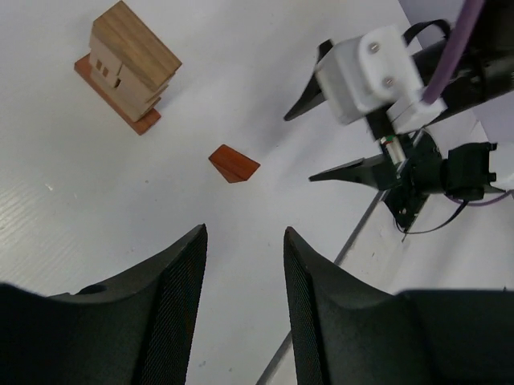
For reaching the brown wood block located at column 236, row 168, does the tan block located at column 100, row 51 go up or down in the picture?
down
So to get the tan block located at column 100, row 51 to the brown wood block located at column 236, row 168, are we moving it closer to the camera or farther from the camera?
farther
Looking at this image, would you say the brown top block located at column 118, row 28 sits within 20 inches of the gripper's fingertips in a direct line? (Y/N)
Y
